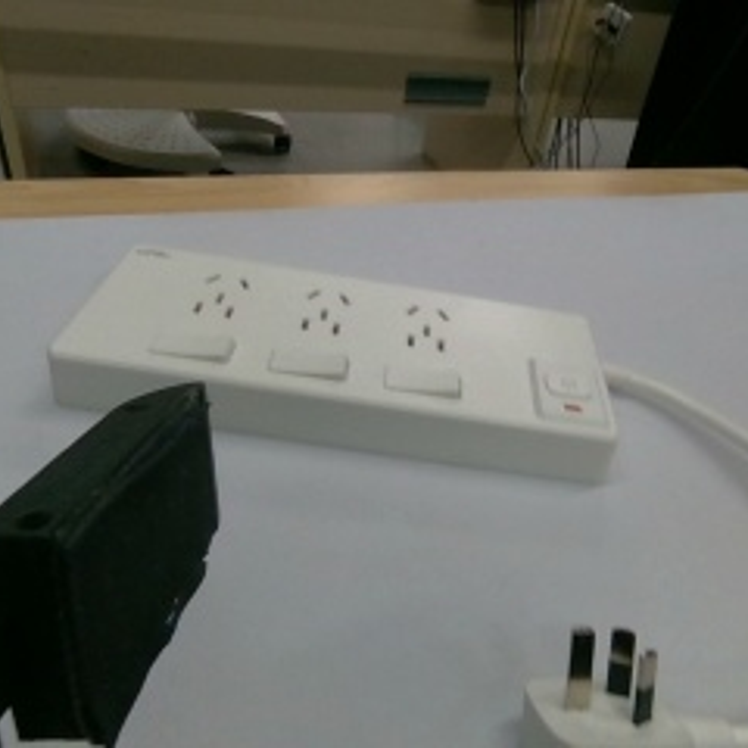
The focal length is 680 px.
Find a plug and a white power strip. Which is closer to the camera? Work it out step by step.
Plug: at (578, 715), depth ≈ 16.9 cm
White power strip: at (344, 363), depth ≈ 26.0 cm
Depths: 16.9 < 26.0
Answer: plug
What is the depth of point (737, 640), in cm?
22.2
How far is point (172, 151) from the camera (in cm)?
168.9
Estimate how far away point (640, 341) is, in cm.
36.1
